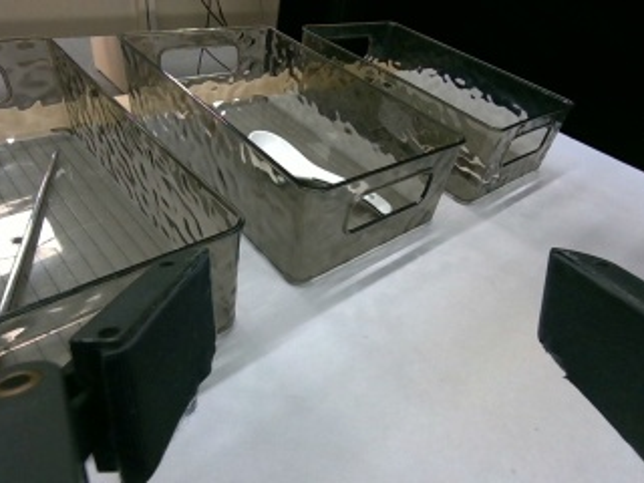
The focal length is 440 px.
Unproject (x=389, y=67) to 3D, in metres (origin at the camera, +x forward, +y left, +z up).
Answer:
(0.583, -0.091, 0.234)

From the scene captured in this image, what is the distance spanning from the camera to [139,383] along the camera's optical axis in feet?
0.221

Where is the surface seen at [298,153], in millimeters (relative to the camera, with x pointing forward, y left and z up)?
(384, 20, 76)

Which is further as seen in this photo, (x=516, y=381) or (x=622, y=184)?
(x=622, y=184)

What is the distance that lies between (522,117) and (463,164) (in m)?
0.151

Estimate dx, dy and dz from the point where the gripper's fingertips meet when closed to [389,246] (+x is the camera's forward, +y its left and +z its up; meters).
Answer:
(0.220, -0.037, 0.004)

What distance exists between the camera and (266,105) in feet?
1.595

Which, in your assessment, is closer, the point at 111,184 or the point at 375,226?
the point at 375,226

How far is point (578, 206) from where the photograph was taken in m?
0.427

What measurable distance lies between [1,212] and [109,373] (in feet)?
0.970

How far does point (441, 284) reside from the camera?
30.9 cm

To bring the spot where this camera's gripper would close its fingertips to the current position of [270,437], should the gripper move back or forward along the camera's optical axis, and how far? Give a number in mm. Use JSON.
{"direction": "forward", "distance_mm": 97}

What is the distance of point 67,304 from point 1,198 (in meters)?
0.194

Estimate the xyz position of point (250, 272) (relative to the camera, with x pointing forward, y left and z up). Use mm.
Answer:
(291, 46, -21)

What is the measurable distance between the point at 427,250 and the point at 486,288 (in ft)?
0.171

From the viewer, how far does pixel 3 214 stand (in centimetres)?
29.4

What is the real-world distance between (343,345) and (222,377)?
7.0 cm

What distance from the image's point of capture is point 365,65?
1.403ft

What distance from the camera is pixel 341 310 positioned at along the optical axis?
277 millimetres

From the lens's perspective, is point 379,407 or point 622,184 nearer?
point 379,407

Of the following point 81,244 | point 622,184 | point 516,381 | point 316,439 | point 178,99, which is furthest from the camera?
point 622,184

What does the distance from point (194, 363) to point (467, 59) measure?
0.513 m

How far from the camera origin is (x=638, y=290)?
0.237ft

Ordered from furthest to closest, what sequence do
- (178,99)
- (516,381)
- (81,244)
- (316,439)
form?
(178,99) → (81,244) → (516,381) → (316,439)

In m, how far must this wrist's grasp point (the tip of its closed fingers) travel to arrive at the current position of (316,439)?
0.134

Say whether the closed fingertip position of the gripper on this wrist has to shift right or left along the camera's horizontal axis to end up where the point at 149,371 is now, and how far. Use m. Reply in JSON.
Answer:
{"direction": "left", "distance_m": 0.043}

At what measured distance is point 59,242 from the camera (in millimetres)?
282
